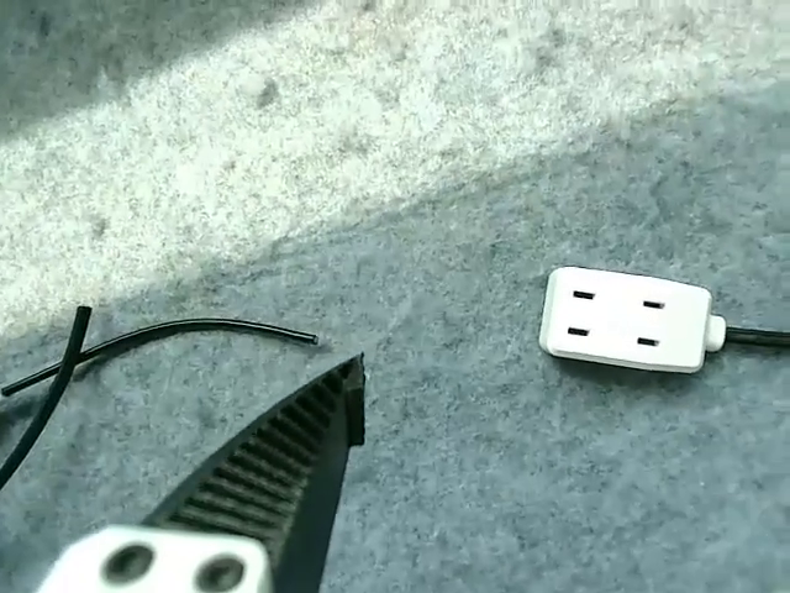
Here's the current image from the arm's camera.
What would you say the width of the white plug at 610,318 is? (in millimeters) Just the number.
29
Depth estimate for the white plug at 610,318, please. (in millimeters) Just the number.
181
